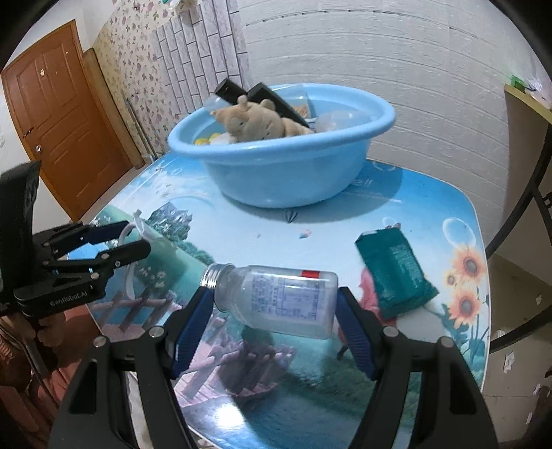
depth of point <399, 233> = 0.172 m
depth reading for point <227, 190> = 0.212 m
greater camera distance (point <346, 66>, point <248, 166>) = Point <346, 66>
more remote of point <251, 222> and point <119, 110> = Point <119, 110>
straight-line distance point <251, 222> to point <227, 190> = 0.042 m
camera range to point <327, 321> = 0.101 m
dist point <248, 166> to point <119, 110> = 2.135 m
